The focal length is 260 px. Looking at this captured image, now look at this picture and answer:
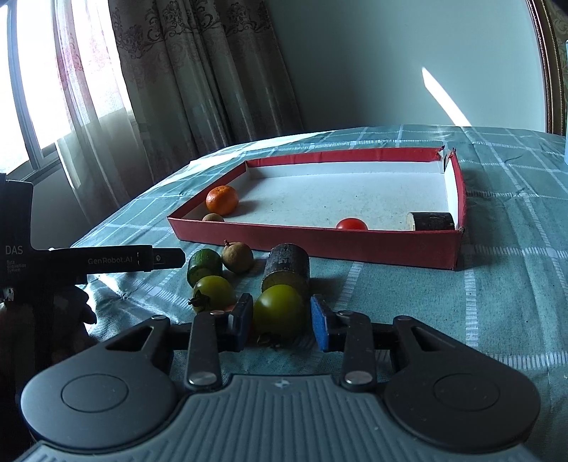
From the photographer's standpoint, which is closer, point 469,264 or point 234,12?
point 469,264

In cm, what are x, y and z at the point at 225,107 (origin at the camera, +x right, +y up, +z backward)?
(-24.4, 57.6, -106.8)

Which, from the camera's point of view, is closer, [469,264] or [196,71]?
[469,264]

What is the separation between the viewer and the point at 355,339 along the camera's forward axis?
0.242 feet

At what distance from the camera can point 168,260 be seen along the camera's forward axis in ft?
0.718

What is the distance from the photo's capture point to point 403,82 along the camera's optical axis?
0.898 m

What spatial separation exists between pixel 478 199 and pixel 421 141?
236 mm

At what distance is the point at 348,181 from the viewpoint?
34.3 centimetres

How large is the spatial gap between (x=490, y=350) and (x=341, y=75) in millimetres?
1280

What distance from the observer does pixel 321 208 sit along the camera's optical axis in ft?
0.988

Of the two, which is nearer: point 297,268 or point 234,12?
point 297,268

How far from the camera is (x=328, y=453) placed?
0.116ft

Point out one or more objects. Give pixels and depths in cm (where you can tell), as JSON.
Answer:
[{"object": "brown longan", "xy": [236, 256], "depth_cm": 23.1}, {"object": "small brown fruit", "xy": [212, 218]}, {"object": "red box lid", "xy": [319, 236], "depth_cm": 21.1}, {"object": "red tomato", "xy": [351, 223]}]

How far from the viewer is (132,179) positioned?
0.902 meters

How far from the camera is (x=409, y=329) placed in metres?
0.077

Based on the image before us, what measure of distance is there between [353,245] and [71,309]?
0.761ft

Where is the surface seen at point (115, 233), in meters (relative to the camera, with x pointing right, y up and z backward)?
(-0.312, 0.007, -0.435)

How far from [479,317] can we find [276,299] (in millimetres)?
129
